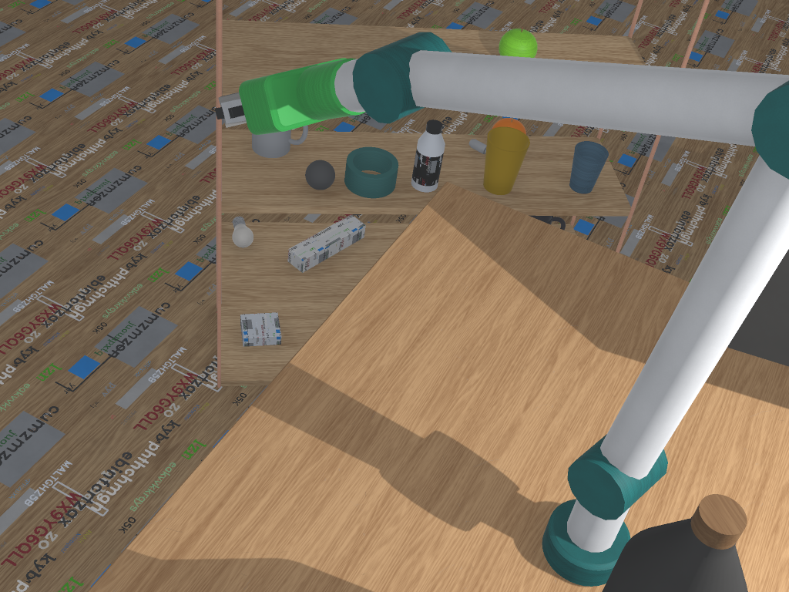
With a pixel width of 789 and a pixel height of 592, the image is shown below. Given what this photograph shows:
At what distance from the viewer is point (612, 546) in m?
0.94

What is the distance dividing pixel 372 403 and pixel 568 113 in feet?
1.48

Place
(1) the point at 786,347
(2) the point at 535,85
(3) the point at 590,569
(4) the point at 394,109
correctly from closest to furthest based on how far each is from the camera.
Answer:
(2) the point at 535,85 → (4) the point at 394,109 → (3) the point at 590,569 → (1) the point at 786,347

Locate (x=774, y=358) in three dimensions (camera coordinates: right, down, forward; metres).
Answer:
(0.375, 0.061, 1.011)

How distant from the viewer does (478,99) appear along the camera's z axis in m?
0.77

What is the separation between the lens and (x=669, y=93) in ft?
2.16

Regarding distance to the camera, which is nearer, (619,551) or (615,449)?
(615,449)

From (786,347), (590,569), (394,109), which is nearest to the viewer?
(394,109)

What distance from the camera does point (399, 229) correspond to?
2.28 meters

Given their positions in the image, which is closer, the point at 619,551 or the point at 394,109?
the point at 394,109

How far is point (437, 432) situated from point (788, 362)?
13.96 inches

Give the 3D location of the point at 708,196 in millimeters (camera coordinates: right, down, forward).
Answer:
(907, -288, 2963)

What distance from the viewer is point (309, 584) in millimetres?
912

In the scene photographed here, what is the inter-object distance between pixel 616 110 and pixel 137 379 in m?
1.71

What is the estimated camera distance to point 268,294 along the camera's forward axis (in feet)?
6.83

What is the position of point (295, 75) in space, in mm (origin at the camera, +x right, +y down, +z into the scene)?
(-91, -201, 938)

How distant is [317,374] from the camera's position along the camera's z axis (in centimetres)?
109.3

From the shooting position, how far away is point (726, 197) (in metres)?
2.97

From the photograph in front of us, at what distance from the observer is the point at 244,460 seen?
1.00 meters

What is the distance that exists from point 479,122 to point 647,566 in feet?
8.30

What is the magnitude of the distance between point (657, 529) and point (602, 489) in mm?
173

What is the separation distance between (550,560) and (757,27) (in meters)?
3.30

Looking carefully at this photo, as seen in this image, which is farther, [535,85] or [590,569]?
[590,569]
